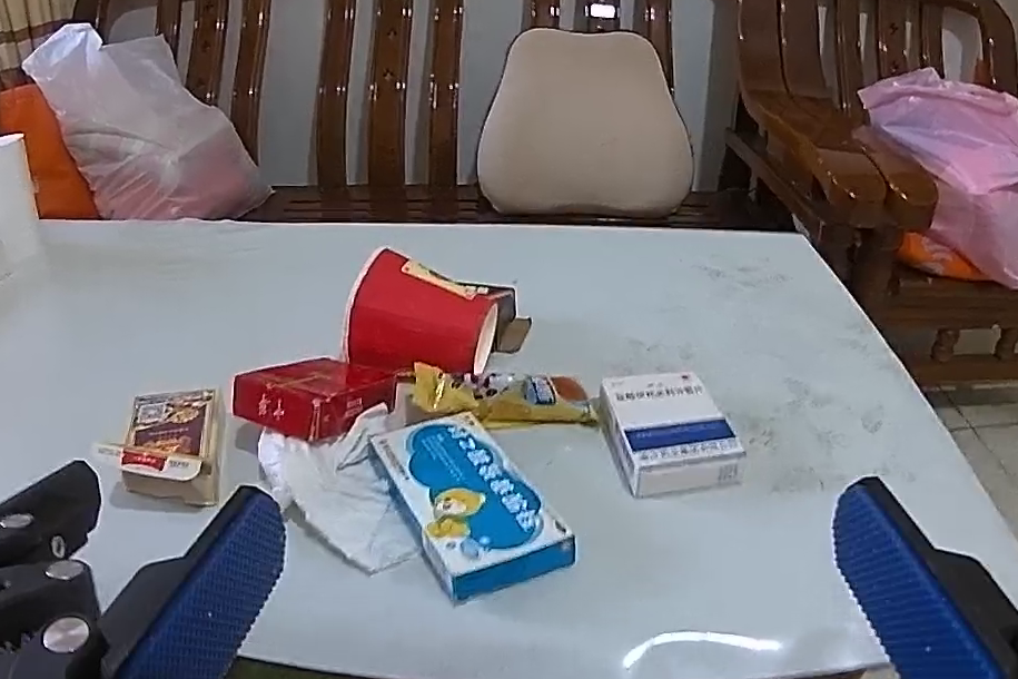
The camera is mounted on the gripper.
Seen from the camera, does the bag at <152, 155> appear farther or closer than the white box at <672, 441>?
farther
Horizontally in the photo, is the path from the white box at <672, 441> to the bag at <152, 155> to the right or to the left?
left
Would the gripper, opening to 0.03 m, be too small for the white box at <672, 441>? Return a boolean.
true
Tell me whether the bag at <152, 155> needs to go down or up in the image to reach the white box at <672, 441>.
down
